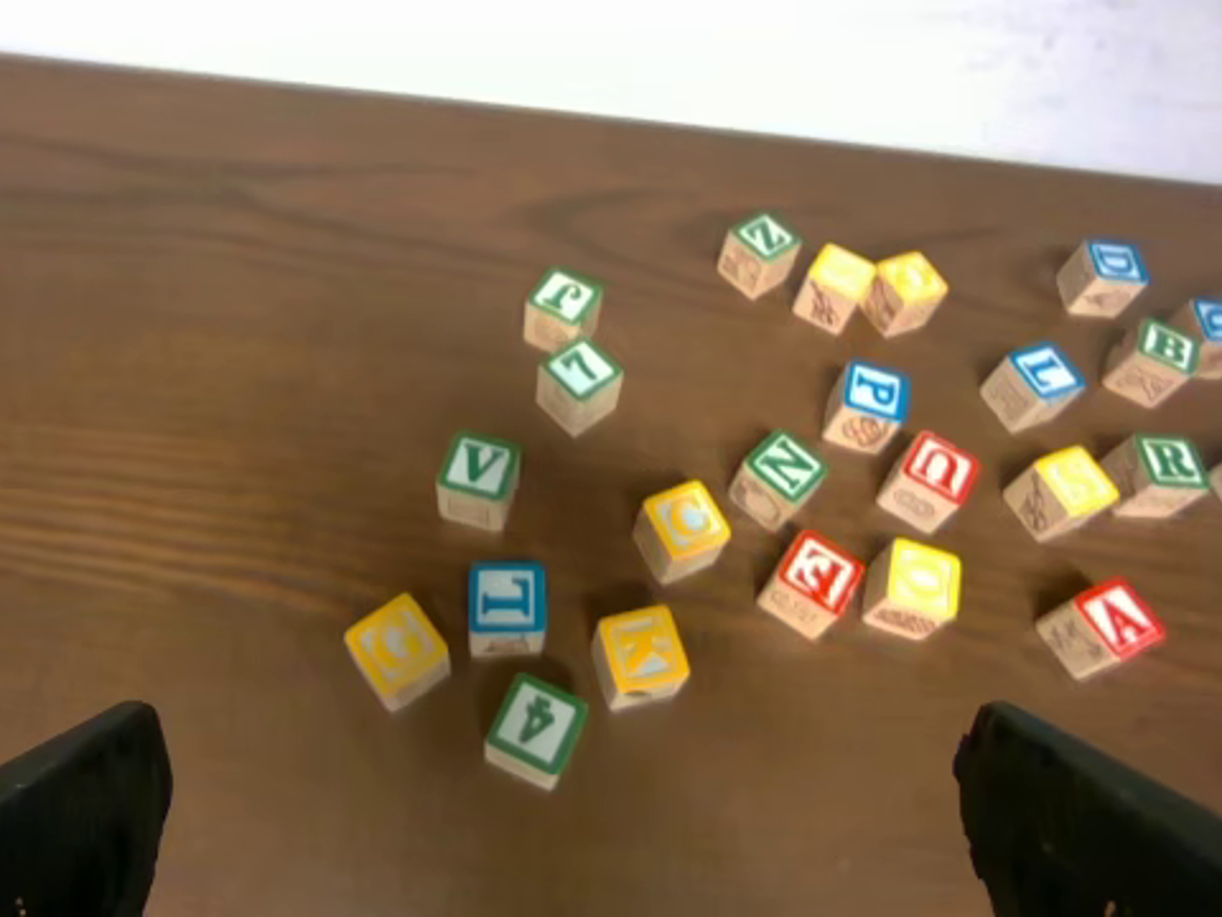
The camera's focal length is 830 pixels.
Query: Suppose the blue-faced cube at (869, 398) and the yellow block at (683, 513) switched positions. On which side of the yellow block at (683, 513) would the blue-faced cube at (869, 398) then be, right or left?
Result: Left.
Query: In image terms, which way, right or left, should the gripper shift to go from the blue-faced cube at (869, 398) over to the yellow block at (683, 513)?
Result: Left.
